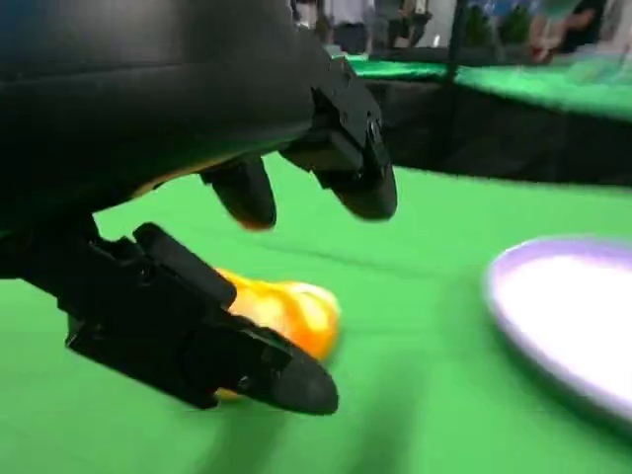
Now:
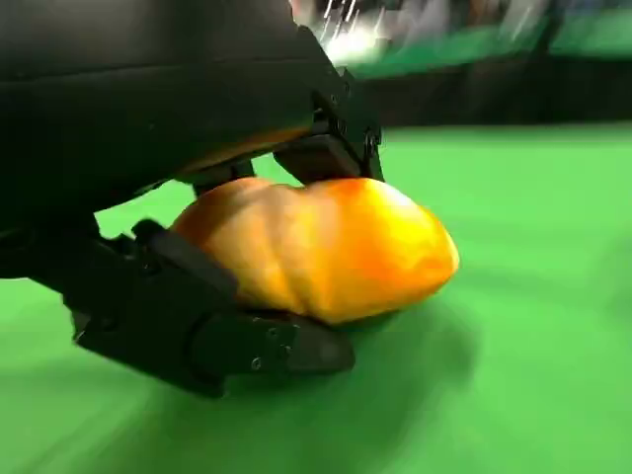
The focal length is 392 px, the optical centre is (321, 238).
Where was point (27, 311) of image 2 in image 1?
[48, 313]
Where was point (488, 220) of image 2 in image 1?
[389, 256]
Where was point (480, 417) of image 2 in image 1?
[369, 388]
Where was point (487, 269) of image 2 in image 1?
[383, 297]
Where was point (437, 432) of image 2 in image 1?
[348, 395]
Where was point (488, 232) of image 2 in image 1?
[388, 267]
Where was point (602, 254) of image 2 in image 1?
[450, 290]
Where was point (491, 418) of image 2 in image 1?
[374, 388]
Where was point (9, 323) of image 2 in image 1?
[38, 323]
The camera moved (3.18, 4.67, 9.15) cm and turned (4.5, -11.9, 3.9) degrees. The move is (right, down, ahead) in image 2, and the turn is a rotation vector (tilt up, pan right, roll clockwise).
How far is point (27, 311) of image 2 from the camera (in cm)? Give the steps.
Same point in image 1: (48, 313)
Lens distortion: small
Corrected for the turn = (48, 313) rotated by (-4.5, 11.9, -3.9) degrees = (157, 350)
Shift in x = 157 - 27 = 130 px
Pixels from centre = 157 - 321 = -164 px
Depth = (focal length · move right - pixels from centre · move ahead) / shift = (392 · 3.18 - (-164) · 9.15) / 130 = (1246.56 - (-1500.6)) / 130 = 2747.16 / 130 = 21.1 cm
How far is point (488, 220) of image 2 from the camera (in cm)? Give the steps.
Same point in image 1: (389, 256)
Lens distortion: small
Corrected for the turn = (389, 256) rotated by (-4.5, 11.9, -3.9) degrees = (480, 281)
Shift in y = 281 - 220 = 61 px
Pixels from centre = 281 - 238 = 43 px
Depth = (focal length · move down - pixels from centre · move ahead) / shift = (392 · 4.67 - 43 · 9.15) / 61 = (1830.64 - 393.45) / 61 = 1437.19 / 61 = 23.6 cm
